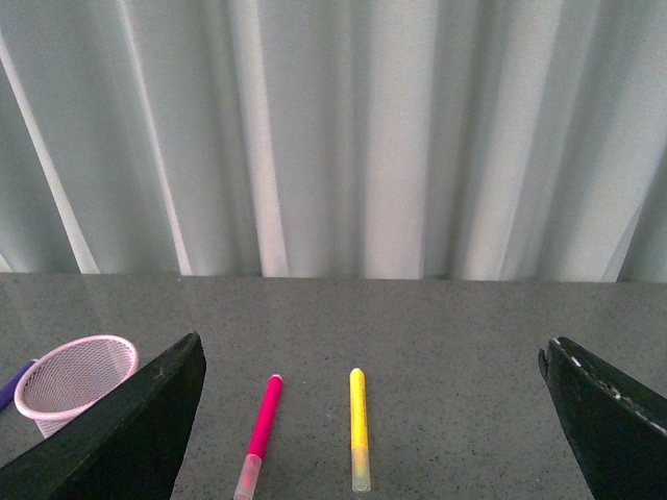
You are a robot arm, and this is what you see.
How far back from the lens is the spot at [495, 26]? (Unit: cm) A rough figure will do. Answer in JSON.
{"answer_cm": 49}
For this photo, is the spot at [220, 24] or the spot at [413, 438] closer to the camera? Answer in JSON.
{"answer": "spot at [413, 438]"}
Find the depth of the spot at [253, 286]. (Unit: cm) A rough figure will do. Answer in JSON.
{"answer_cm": 63}
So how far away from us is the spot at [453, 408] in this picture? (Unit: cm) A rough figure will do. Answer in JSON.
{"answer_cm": 43}
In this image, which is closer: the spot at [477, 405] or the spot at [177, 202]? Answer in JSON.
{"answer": "spot at [477, 405]"}
